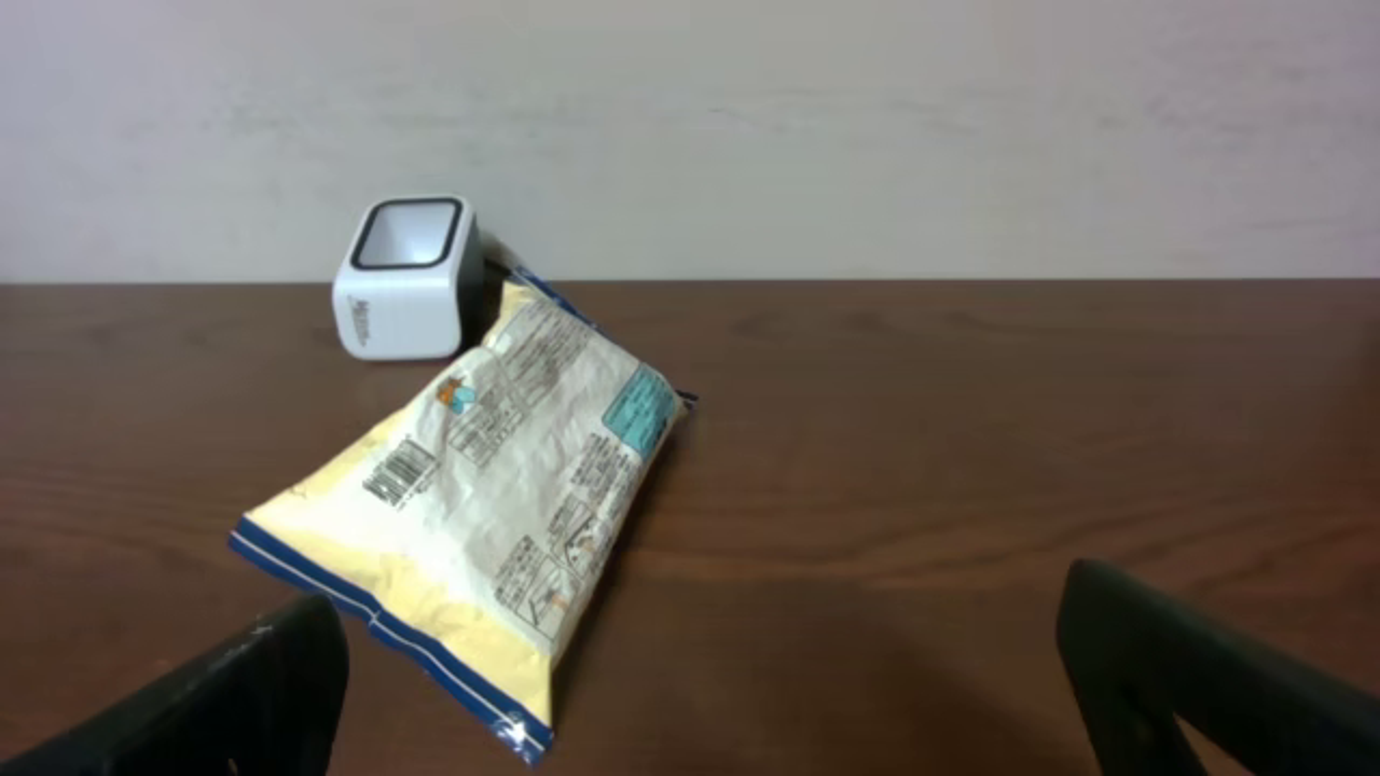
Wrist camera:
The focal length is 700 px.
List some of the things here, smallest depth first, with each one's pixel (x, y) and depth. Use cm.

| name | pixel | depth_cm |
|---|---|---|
| white and yellow bag | [473, 527] | 26.2 |
| white plastic cube device | [408, 279] | 47.7 |

